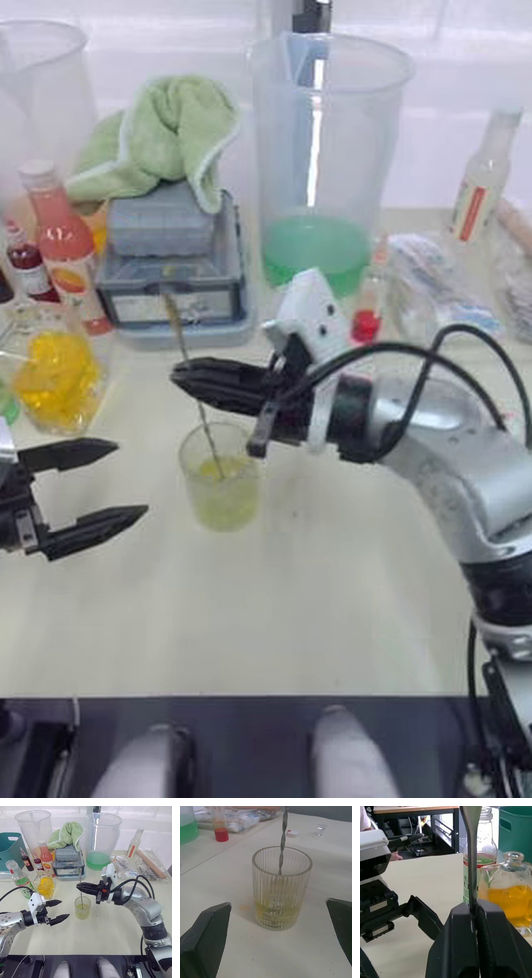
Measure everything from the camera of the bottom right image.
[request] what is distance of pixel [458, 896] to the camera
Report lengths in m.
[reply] About 0.448 m
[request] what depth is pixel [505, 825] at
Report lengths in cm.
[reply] About 58.7 cm
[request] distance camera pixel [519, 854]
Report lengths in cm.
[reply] About 29.6 cm
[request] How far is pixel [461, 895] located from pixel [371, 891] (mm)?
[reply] About 263 mm
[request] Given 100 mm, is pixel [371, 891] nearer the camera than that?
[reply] No
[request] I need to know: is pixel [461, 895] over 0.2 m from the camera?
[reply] Yes
